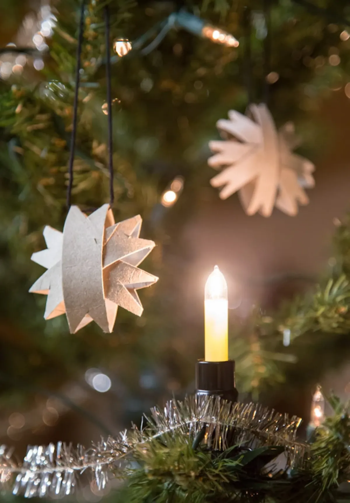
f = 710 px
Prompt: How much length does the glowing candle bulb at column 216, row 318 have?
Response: Approximately 43 millimeters.

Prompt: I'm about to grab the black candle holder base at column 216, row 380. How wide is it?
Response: Approximately 18 millimeters.

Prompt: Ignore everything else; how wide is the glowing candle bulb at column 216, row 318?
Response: Approximately 10 millimeters.

